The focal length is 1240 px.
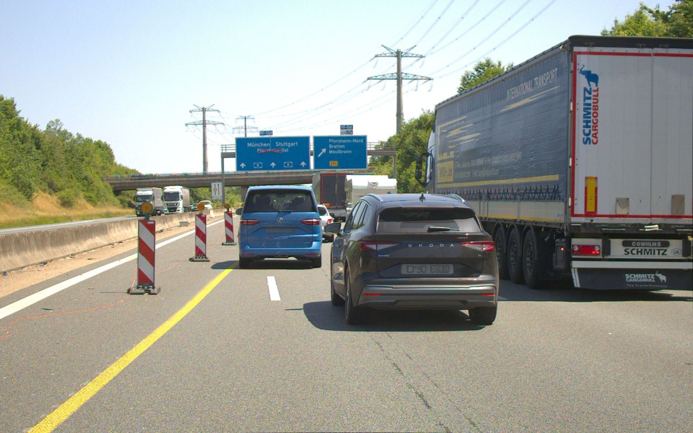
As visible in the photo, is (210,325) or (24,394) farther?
(210,325)

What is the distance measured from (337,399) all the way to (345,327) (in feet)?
17.6

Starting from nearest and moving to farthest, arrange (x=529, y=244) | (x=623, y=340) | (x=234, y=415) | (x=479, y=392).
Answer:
(x=234, y=415)
(x=479, y=392)
(x=623, y=340)
(x=529, y=244)

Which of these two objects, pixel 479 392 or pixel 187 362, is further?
pixel 187 362

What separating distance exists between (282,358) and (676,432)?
15.3 ft

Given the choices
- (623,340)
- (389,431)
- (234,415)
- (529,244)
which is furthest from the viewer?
(529,244)

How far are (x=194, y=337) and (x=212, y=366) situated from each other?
7.76ft

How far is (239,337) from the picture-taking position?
44.7ft

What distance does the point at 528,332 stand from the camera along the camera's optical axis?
14235 millimetres

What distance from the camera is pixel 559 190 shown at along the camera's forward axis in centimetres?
2003

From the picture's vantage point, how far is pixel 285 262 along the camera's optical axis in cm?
2937

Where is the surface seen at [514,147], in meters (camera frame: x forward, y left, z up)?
(23.72, -3.27, 1.24)

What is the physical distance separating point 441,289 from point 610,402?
4.74 metres

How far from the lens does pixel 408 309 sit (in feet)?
46.2

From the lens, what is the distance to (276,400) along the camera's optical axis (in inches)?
368

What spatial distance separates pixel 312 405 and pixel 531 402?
1.64 meters

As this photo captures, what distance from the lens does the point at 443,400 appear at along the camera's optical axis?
30.9 feet

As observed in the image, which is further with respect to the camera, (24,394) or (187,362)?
(187,362)

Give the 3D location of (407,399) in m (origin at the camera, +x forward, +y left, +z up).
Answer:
(9.41, -0.48, -1.42)

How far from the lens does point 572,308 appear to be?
17.4 m

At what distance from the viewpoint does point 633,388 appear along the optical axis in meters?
9.99

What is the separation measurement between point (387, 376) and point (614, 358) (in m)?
2.53

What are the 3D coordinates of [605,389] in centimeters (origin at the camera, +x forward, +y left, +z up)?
(1001, -212, -143)
